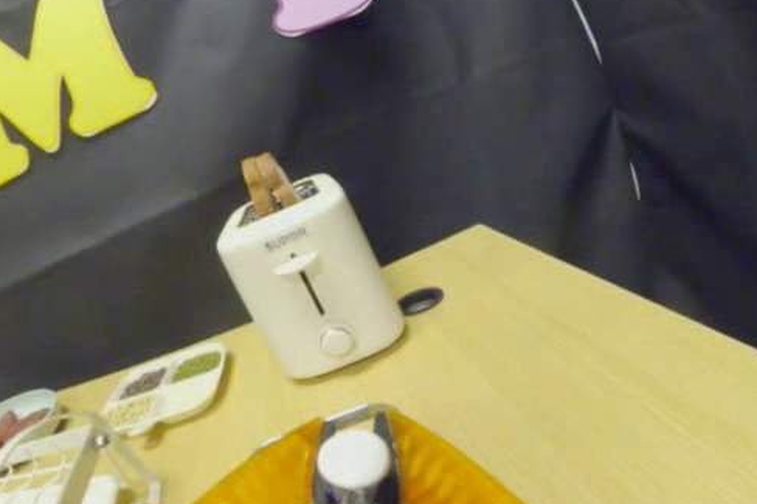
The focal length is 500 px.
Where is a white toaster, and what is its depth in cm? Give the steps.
Position in the image: (298, 256)
Edges: (247, 309), (370, 249)
Span in pixels = √((370 - 247)² + (309 - 249)²) = 137 px
Physical span ≈ 11.6 cm
Depth = focal length × physical span / span in pixels = 500 × 11.6 / 137 = 42.3 cm
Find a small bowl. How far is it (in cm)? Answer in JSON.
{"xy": [36, 400], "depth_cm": 55.5}
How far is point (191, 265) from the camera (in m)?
0.715
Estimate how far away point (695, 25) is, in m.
0.531
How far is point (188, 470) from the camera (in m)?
0.332
